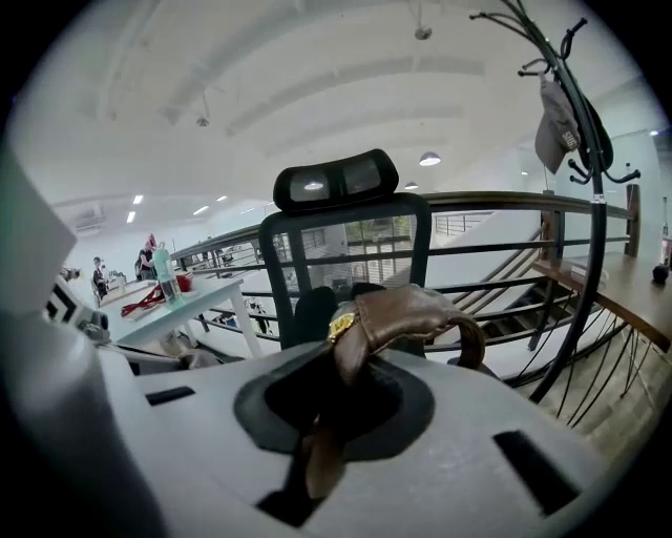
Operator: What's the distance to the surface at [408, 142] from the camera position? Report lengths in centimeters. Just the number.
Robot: 339.5
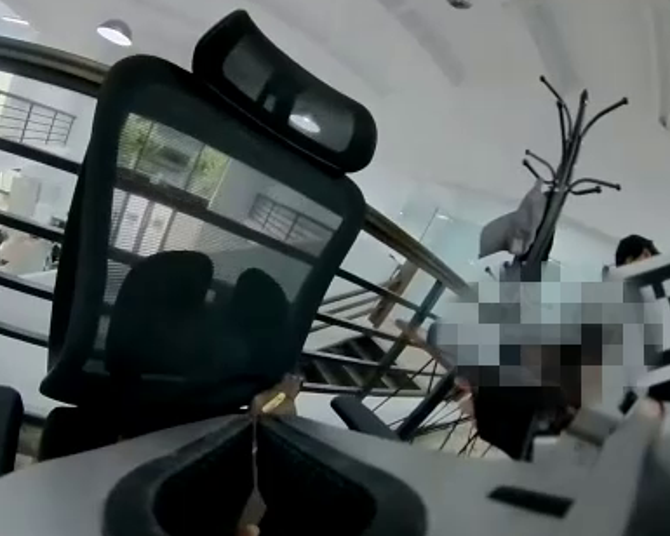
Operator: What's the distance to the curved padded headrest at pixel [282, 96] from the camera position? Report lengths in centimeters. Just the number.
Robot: 40.4
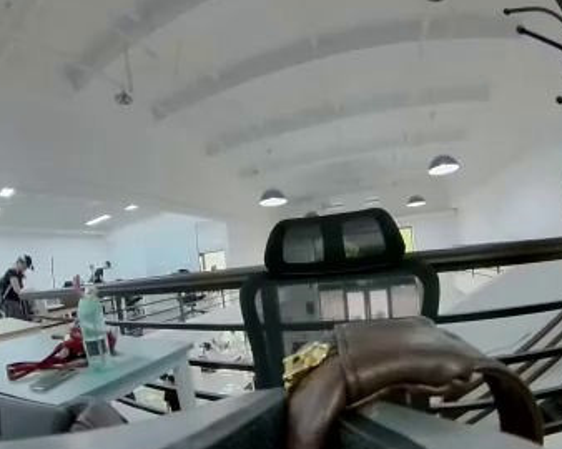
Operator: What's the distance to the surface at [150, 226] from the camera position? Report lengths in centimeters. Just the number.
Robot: 643.5
